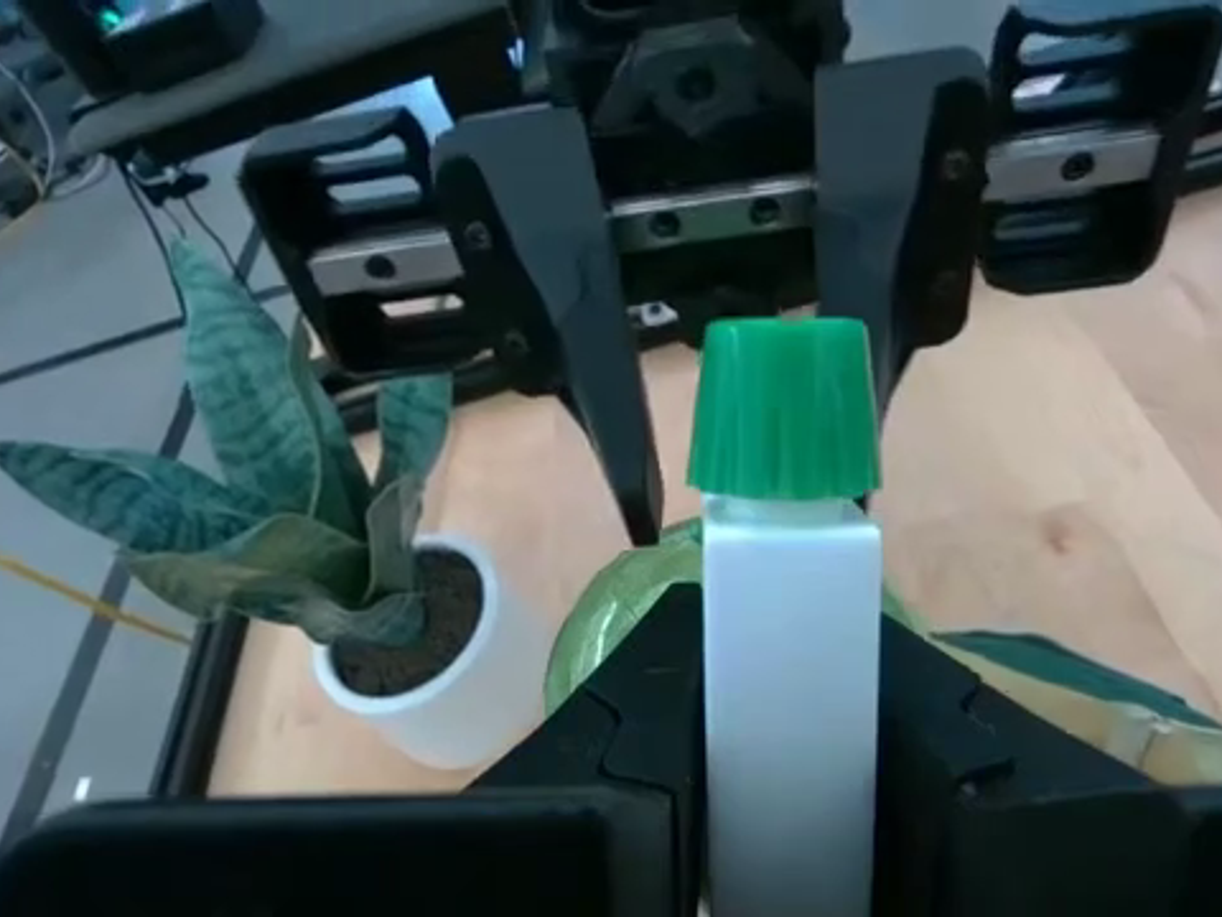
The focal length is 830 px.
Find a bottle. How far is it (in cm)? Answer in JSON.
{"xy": [787, 421], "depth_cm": 6.9}
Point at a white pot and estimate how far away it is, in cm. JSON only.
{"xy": [459, 717], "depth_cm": 37.2}
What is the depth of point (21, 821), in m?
1.493
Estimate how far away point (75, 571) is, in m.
1.904
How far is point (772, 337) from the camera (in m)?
0.069
